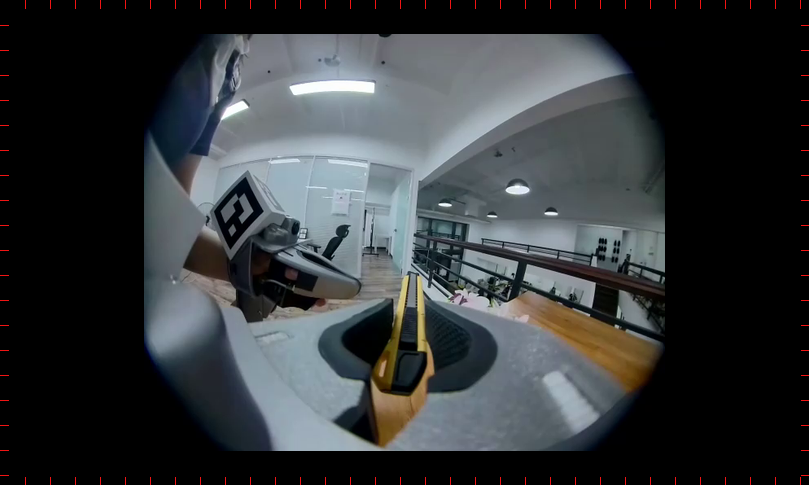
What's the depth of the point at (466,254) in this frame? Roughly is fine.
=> 7.0 m.
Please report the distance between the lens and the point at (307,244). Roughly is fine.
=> Approximately 1.8 m.
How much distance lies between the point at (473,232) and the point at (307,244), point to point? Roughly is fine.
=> Close to 7.8 m.
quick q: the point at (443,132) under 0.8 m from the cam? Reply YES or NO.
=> NO
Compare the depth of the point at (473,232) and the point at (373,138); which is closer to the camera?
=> Should be the point at (373,138).
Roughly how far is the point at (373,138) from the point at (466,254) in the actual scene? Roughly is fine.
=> ~7.2 m
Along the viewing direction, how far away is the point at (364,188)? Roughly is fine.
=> It's about 2.3 m away.
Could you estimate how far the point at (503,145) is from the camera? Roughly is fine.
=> Close to 2.1 m.
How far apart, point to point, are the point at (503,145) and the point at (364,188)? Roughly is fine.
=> Straight line: 3.4 m.
